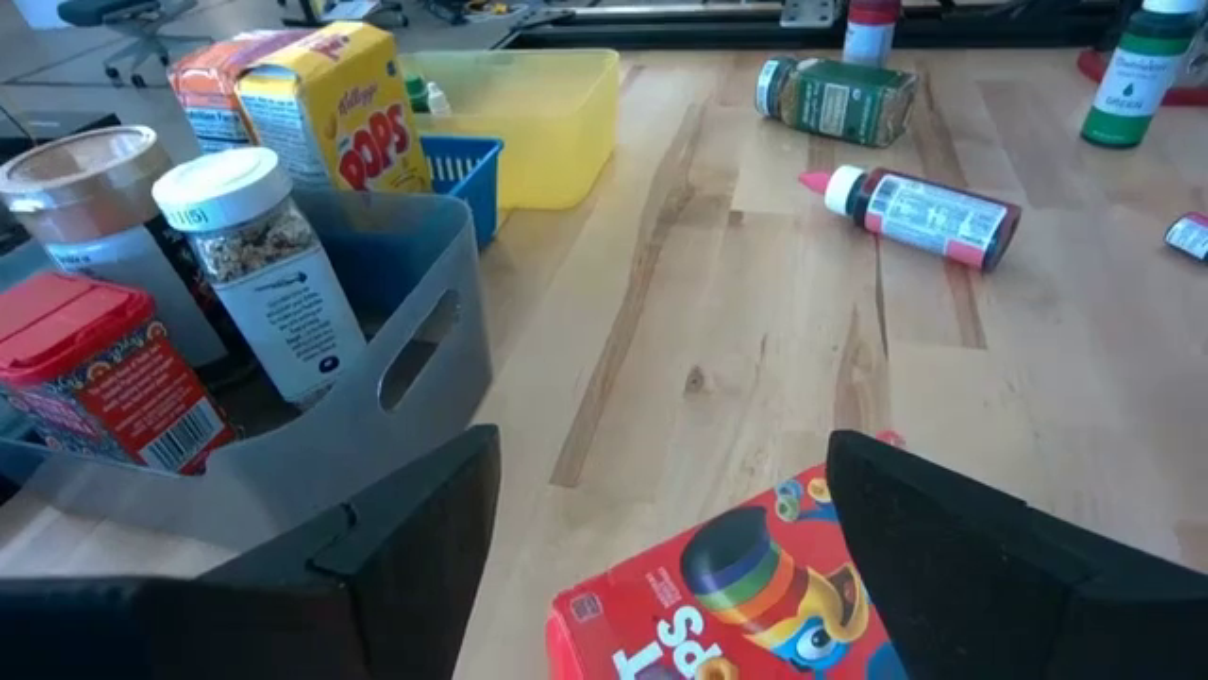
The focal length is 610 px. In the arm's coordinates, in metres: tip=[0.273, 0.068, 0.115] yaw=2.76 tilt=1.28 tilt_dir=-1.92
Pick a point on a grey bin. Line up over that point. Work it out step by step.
Grey bin: at (284, 471)
Where the gripper would land: (675, 655)
Gap right in the picture ≈ -0.110 m
Gap up in the picture ≈ 0.042 m
Picture right, in the arm's axes = (cos(yaw), sin(yaw)) = (cos(2.76), sin(2.76)) = (-0.928, 0.372)
Picture up, in the arm's axes = (-sin(yaw), cos(yaw)) = (-0.372, -0.928)
Move = gap right × picture right + gap up × picture up = -0.110 × (-0.928, 0.372) + 0.042 × (-0.372, -0.928) = (0.086, -0.080) m
Target = tip + move = (0.273, 0.068) + (0.086, -0.080) = (0.359, -0.012) m
Length of the move = √(0.086² + (-0.080)²) = 0.117 m
Lined up before moving (within 0.02 m)? 0.117 ≥ 0.02, so no
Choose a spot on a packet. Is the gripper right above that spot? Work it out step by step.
Packet: at (744, 595)
Where the gripper would land: (675, 655)
Gap right in the picture ≈ 0.019 m
Gap up in the picture ≈ 0.014 m
Picture right, in the arm's axes = (cos(yaw), sin(yaw)) = (cos(2.76), sin(2.76)) = (-0.928, 0.372)
Picture up, in the arm's axes = (-sin(yaw), cos(yaw)) = (-0.372, -0.928)
Move = gap right × picture right + gap up × picture up = 0.019 × (-0.928, 0.372) + 0.014 × (-0.372, -0.928) = (-0.023, -0.006) m
Target = tip + move = (0.273, 0.068) + (-0.023, -0.006) = (0.250, 0.062) m
Length of the move = √((-0.023)² + (-0.006)²) = 0.024 m
Lined up (within 0.02 m)? 0.024 ≥ 0.02, so no
